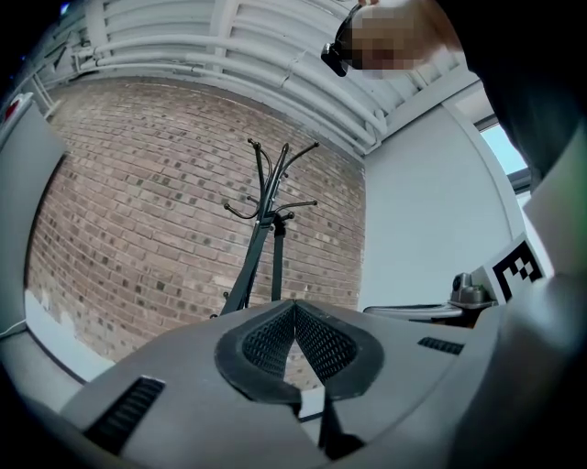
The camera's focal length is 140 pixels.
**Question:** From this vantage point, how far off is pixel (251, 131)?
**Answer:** 34.7 inches

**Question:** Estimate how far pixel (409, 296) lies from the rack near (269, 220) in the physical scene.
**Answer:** 40.0 inches

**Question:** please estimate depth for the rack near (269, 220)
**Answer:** 16.9 inches

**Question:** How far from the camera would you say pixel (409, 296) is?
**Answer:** 28.2 inches

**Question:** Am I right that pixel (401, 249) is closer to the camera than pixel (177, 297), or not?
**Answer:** no

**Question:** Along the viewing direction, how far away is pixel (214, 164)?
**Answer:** 28.5 inches

